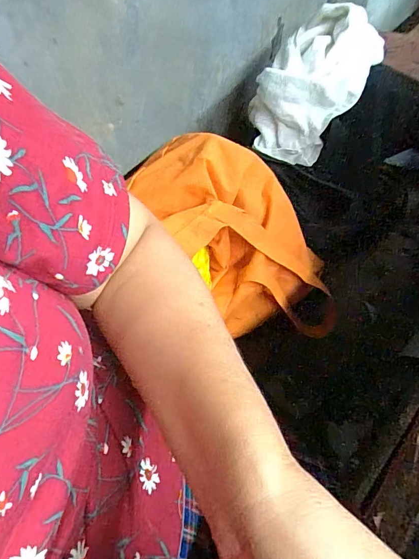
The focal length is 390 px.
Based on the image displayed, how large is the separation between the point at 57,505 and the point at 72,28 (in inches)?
18.13

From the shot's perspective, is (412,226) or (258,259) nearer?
(258,259)

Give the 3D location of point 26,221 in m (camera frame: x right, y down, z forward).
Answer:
(-0.086, -0.027, 0.182)

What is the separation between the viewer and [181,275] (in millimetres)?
261

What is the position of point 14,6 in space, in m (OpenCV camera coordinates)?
(-0.181, -0.255, 0.358)

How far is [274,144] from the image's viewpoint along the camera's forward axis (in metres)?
0.589

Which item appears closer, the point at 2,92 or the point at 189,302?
the point at 2,92

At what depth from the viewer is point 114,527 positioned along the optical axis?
248 mm

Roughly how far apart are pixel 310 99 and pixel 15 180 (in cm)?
49.4

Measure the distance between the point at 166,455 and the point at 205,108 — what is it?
0.537m

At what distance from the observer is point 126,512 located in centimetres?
25.7

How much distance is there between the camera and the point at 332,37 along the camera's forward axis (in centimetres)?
55.1

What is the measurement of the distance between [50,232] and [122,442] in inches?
6.24

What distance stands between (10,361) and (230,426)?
102mm

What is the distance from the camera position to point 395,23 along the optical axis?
1035 mm

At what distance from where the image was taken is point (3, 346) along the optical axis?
166 millimetres

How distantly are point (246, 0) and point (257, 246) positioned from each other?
45.3cm

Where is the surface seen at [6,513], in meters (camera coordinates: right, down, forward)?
(-0.090, 0.104, 0.173)

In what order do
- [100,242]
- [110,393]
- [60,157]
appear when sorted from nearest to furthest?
[60,157]
[100,242]
[110,393]

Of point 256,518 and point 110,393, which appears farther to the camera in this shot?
point 110,393

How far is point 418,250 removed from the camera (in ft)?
1.923

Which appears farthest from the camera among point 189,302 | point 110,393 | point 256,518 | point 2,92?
point 110,393

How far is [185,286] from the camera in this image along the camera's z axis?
0.832 feet
